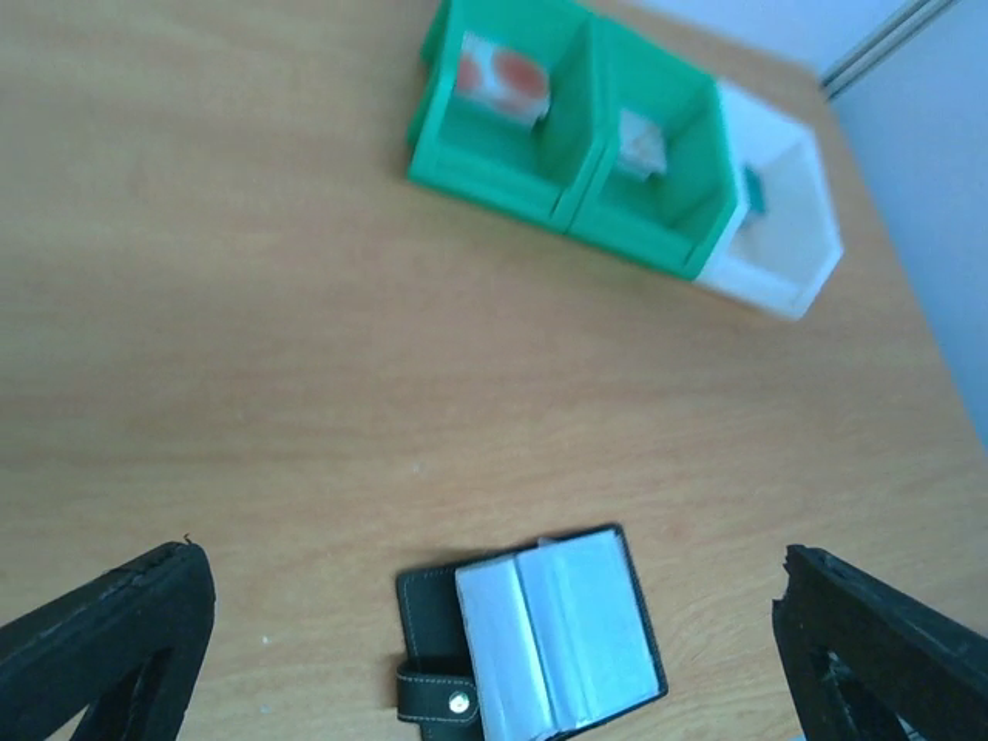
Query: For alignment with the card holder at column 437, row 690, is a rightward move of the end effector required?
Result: No
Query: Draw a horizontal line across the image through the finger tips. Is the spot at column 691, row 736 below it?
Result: Yes
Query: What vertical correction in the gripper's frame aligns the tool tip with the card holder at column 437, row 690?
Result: 194 mm down
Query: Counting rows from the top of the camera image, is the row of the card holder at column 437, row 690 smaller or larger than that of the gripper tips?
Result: Larger
